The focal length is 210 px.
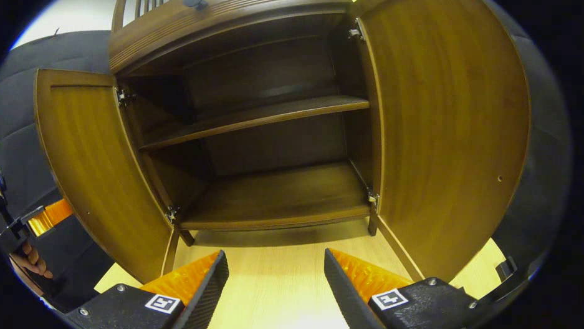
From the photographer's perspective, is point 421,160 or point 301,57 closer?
point 421,160

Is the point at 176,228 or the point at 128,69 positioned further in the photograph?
the point at 176,228

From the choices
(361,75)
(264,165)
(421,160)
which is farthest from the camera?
(264,165)

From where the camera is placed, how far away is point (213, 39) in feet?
1.151

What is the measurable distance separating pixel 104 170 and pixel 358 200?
62.2cm

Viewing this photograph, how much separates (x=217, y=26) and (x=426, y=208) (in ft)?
1.694

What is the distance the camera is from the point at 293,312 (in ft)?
1.030

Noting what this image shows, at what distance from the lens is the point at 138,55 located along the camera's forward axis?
28.1 cm

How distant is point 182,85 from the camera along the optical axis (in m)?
0.604

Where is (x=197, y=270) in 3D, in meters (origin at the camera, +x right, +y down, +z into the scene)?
(-0.059, 0.078, 0.101)

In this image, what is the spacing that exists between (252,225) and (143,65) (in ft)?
1.819

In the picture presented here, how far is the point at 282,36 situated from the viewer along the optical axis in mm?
501

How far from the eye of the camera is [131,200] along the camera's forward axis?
0.338 meters

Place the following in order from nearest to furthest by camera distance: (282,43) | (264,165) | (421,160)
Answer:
(421,160) < (282,43) < (264,165)

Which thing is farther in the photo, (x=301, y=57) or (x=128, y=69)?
(x=301, y=57)

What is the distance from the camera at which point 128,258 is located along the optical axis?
26.7cm

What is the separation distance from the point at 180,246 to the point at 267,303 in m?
0.391

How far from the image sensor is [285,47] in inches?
22.87

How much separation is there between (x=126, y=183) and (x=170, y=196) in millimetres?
175

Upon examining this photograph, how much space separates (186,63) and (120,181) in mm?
495

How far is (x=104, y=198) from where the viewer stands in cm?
25.6

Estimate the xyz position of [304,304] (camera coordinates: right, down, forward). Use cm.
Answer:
(3.6, 34.3, 33.2)

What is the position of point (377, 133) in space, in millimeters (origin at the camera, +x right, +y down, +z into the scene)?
(172, -69, 370)
